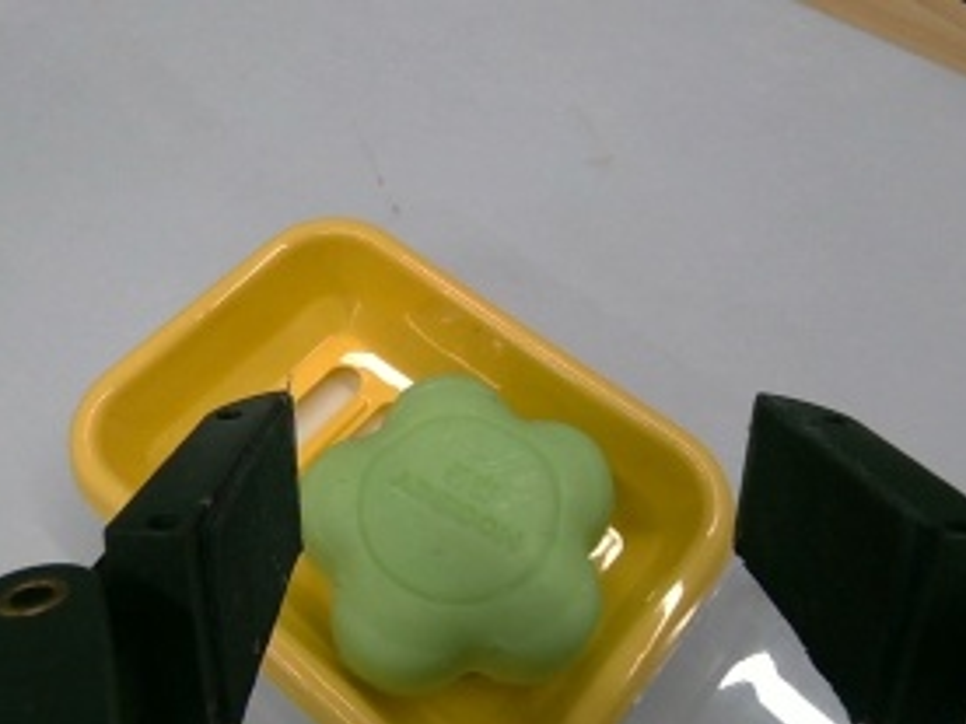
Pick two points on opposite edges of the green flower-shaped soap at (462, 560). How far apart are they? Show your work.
Physical size: about 6.0 cm
Opposite edges: (446, 375), (473, 671)
Size in the image = sqrt((473 - 446)^2 + (671 - 375)^2) = 297 px
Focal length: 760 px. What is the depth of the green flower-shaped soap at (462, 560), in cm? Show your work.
Depth = focal length * physical size / size in the image = 760 * 6.0 / 297 = 15.4 cm
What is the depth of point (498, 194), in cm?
24.6
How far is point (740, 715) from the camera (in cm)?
16.8
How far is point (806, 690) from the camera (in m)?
0.171
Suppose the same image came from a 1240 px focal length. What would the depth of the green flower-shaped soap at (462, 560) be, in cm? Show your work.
Depth = focal length * physical size / size in the image = 1240 * 6.0 / 297 = 25.1 cm
